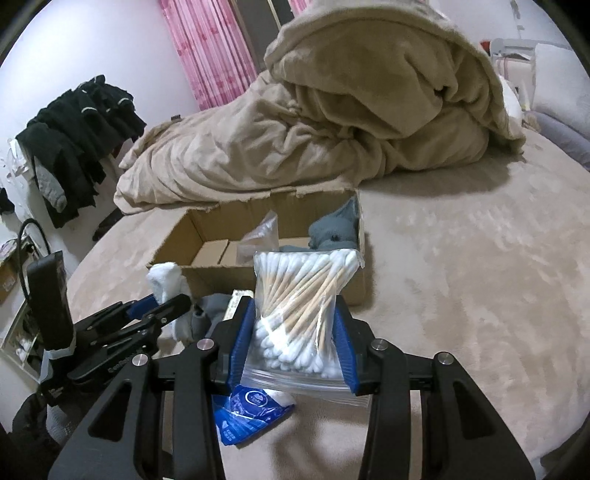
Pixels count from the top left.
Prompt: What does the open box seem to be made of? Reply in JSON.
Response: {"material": "cardboard"}

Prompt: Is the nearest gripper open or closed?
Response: It is partly open, with its jaws on either side of a bag of cotton swabs.

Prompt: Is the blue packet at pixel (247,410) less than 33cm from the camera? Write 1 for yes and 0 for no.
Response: 1

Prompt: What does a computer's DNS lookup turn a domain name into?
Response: an IP address

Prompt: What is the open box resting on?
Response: the bed

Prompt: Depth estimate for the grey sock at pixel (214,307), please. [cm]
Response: around 21.5cm

